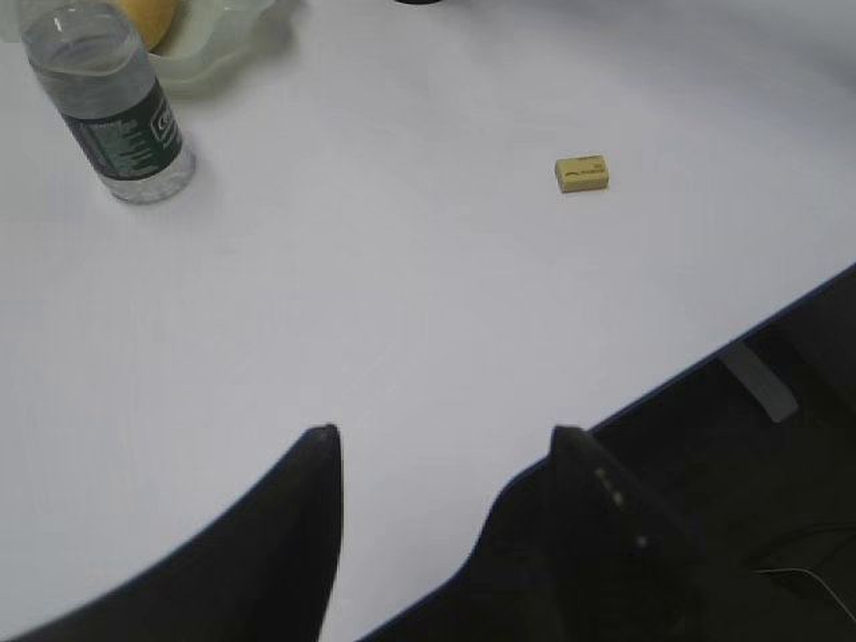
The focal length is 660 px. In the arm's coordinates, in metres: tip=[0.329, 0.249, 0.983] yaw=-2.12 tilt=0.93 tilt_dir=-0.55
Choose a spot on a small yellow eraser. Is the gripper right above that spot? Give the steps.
Small yellow eraser: pixel (586, 173)
Where the gripper would land: (429, 628)
Gap right in the picture ≈ 0.102 m
Gap up in the picture ≈ 0.272 m
Picture right, in the arm's axes = (cos(yaw), sin(yaw)) = (cos(-2.12), sin(-2.12)) = (-0.522, -0.853)
Picture up, in the arm's axes = (-sin(yaw), cos(yaw)) = (0.853, -0.522)
Move = gap right × picture right + gap up × picture up = 0.102 × (-0.522, -0.853) + 0.272 × (0.853, -0.522) = (0.179, -0.229) m
New position = tip + move = (0.329, 0.249) + (0.179, -0.229) = (0.508, 0.020) m
Length of the move = √(0.179² + (-0.229)²) = 0.291 m
Lined up (within 0.02 m)? 0.291 ≥ 0.02, so no
